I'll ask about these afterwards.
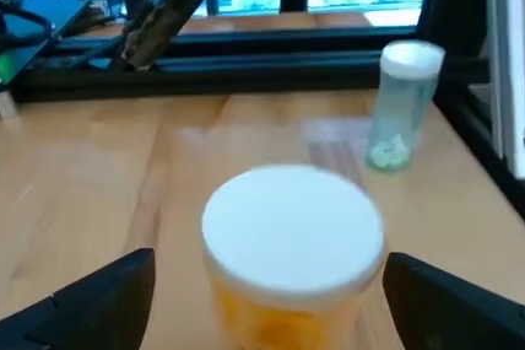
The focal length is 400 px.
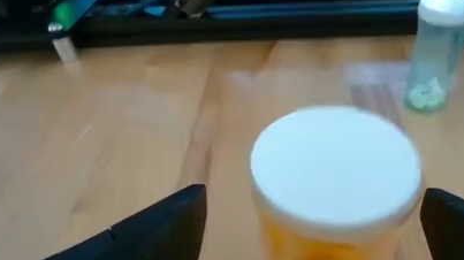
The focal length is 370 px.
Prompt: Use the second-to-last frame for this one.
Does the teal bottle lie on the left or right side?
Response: right

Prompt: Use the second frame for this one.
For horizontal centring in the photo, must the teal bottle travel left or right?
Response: left

